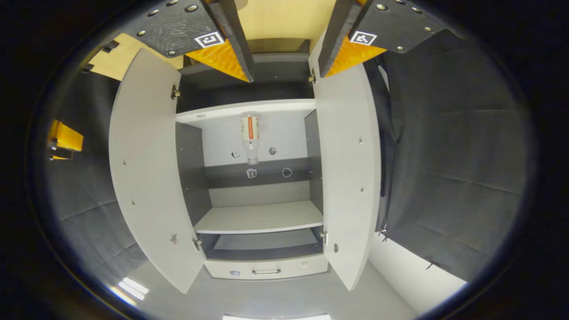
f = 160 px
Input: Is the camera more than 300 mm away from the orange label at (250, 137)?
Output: Yes
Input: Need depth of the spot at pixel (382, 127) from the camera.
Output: 945 mm
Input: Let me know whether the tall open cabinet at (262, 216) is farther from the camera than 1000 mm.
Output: No
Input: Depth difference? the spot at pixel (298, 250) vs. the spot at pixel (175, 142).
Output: 124 mm
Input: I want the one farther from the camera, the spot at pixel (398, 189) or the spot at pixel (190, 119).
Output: The spot at pixel (398, 189)
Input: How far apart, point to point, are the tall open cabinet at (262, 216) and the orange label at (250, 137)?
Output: 372 mm
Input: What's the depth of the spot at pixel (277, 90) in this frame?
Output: 731 mm
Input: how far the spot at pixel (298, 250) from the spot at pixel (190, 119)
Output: 729 mm
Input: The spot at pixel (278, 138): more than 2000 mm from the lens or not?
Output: No
